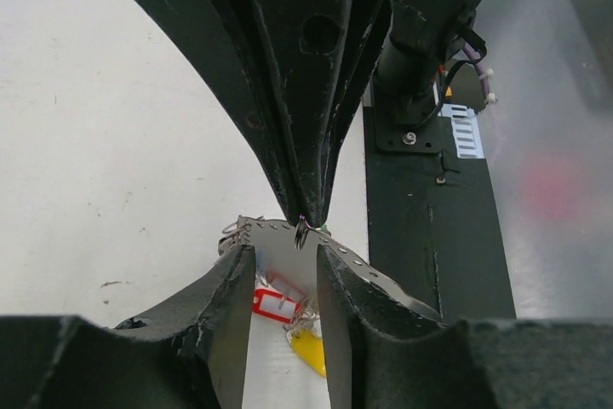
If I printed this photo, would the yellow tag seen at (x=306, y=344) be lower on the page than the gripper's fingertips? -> Yes
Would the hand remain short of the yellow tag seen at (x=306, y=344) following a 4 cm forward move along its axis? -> No
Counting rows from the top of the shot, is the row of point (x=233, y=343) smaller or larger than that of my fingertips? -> Larger
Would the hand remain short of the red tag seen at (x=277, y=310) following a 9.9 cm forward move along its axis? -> No
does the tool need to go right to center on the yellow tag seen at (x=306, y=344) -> Yes
